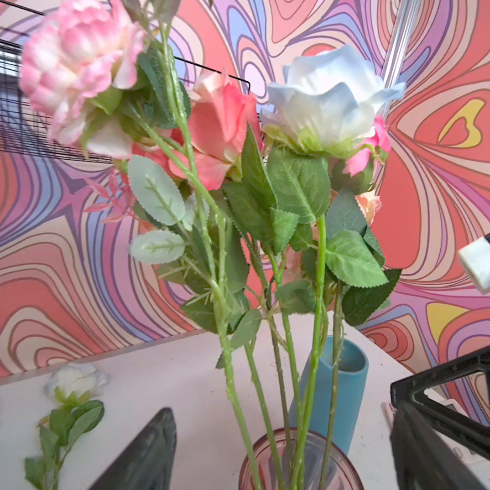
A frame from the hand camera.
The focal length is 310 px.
How far apart are the fingertips and the blue pot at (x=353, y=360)? Reply in plain English.
Something like 0.345m.
Compared with the jaws, is the stem at (x=338, y=299) on the left or the right? Reply in plain English.
From what I can see, right.
Is the leaf at (x=353, y=265) less than 0.052m from where the fingers end?
no
